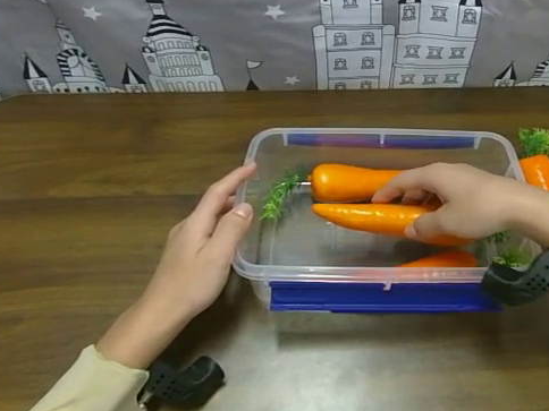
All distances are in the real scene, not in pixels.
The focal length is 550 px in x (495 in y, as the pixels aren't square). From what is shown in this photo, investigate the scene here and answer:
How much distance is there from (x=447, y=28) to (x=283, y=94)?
8.76 inches

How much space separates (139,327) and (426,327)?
0.237 metres

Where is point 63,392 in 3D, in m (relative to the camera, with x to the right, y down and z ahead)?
(-0.136, 0.136, 0.415)

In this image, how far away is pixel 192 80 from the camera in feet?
2.236

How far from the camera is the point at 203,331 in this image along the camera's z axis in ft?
1.669

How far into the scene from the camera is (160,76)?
675 millimetres

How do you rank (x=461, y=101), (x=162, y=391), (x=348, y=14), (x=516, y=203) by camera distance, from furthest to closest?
1. (x=461, y=101)
2. (x=348, y=14)
3. (x=162, y=391)
4. (x=516, y=203)

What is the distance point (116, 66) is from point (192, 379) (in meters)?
0.410

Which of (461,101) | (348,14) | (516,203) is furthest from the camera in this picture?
(461,101)

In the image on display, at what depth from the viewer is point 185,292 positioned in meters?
0.437

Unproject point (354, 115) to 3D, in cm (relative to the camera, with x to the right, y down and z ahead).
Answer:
(9.5, -12.1, 65.0)

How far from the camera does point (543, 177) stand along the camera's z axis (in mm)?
532

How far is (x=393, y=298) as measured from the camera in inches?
17.94

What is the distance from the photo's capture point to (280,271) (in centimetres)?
45.7

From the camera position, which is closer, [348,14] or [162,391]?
[162,391]

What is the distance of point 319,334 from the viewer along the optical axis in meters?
0.498

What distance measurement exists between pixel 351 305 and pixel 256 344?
0.307 ft

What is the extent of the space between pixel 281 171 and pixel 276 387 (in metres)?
0.215

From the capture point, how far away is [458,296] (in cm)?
45.2

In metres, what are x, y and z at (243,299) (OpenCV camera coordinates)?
(-0.026, 0.093, 0.524)

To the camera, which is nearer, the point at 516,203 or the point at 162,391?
the point at 516,203

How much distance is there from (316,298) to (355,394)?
3.55 inches
